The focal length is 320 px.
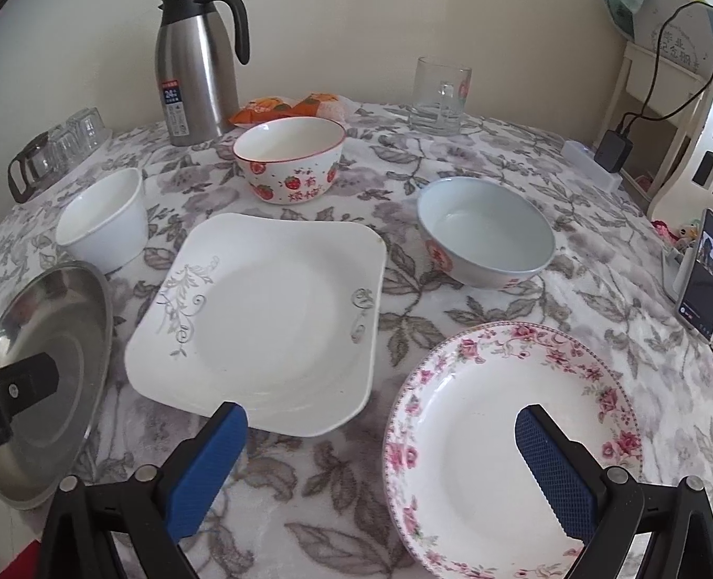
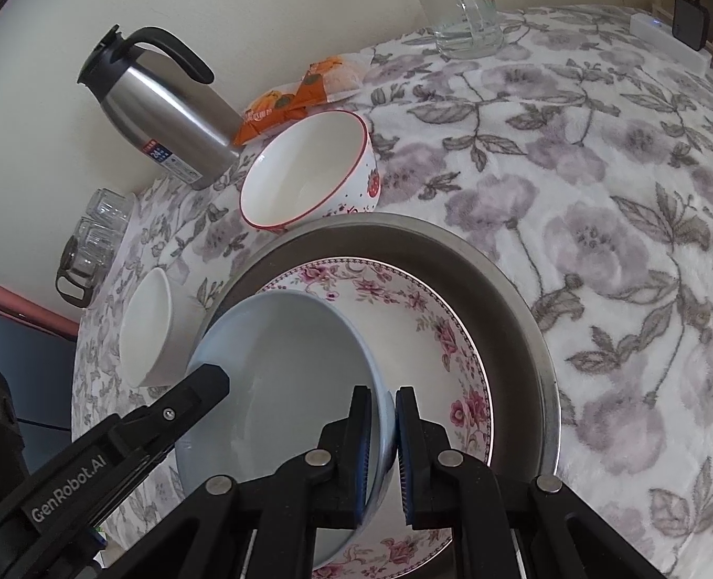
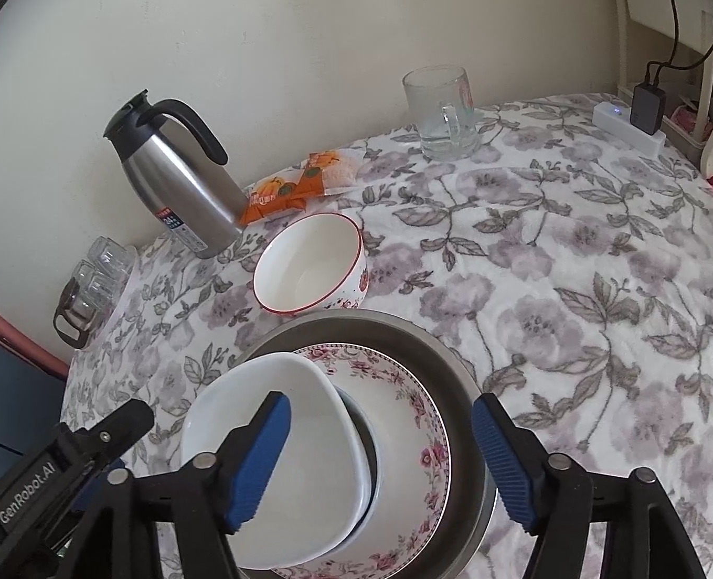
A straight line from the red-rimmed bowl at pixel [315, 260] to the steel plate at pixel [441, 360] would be 21 cm long.
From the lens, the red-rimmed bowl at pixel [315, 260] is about 36 cm away.
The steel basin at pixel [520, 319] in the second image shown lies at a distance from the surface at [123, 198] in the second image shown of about 73 cm.
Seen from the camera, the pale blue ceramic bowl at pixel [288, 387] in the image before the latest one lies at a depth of 14 cm.
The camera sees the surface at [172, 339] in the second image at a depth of 24 cm.
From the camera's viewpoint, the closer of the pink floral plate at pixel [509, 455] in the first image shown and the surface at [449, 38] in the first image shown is the pink floral plate at pixel [509, 455] in the first image shown.
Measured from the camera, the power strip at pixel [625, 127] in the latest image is 29 cm away.
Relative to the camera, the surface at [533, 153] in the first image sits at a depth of 44 cm.
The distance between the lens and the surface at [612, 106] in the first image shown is 44 cm.
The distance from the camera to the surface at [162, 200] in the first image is 34 cm.
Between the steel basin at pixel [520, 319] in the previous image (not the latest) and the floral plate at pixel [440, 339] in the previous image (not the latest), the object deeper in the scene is the floral plate.
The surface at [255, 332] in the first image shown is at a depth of 22 cm.
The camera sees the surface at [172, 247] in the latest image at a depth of 57 cm.
